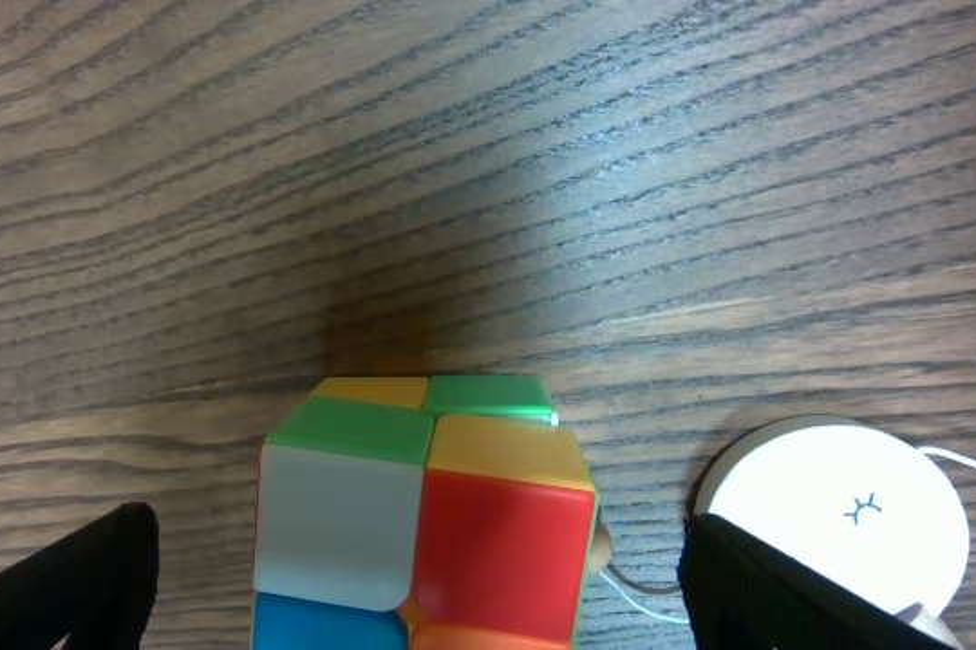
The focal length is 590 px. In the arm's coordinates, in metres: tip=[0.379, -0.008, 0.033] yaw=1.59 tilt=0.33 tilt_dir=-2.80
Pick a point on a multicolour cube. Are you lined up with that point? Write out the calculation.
Multicolour cube: pixel (427, 504)
Where the gripper would land: (417, 534)
Gap right in the picture ≈ 0.002 m
Gap up in the picture ≈ 0.008 m
Picture right, in the arm's axes = (cos(yaw), sin(yaw)) = (cos(1.59), sin(1.59)) = (-0.019, 1.000)
Picture up, in the arm's axes = (-sin(yaw), cos(yaw)) = (-1.000, -0.019)
Move = gap right * picture right + gap up * picture up = 0.002 * (-0.019, 1.000) + 0.008 * (-1.000, -0.019) = (-0.008, 0.002) m
Goal = tip + move = (0.379, -0.008) + (-0.008, 0.002) = (0.371, -0.006) m
Length of the move = sqrt((-0.008)^2 + 0.002^2) = 0.008 m
Lined up (within 0.02 m)? 0.008 < 0.02, so yes
